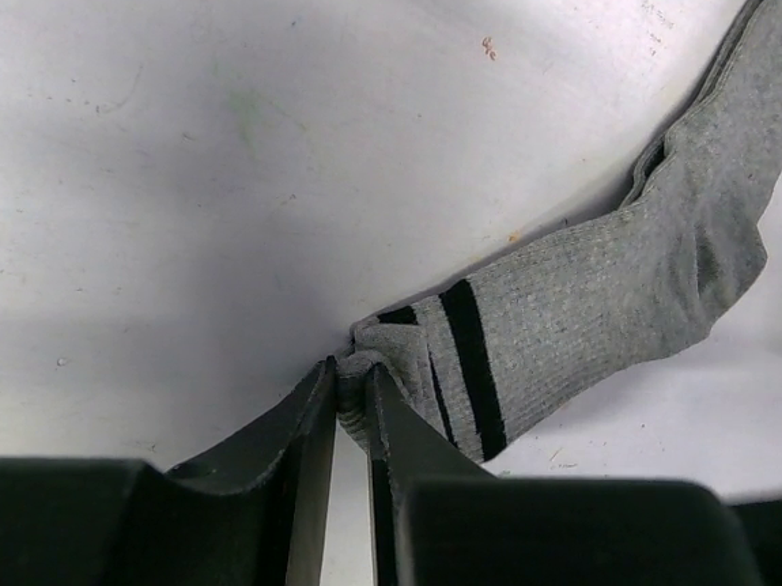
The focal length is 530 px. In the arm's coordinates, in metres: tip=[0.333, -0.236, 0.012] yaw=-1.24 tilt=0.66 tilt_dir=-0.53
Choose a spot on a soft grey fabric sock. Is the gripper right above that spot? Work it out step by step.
Soft grey fabric sock: pixel (624, 288)
Going straight down, the gripper lands at: (349, 372)
Error right in the image ≈ 0.113 m
Error up in the image ≈ 0.002 m
Image right, in the arm's axes = (cos(yaw), sin(yaw)) = (cos(-1.24), sin(-1.24)) = (0.325, -0.946)
Image up, in the arm's axes = (-sin(yaw), cos(yaw)) = (0.946, 0.325)
Move = error right × image right + error up × image up = 0.113 × (0.325, -0.946) + 0.002 × (0.946, 0.325) = (0.039, -0.106) m
Goal = tip + move = (0.333, -0.236) + (0.039, -0.106) = (0.372, -0.342) m
Distance to move = √(0.039² + (-0.106)²) = 0.113 m
Lined up (within 0.02 m)? 0.113 ≥ 0.02, so no
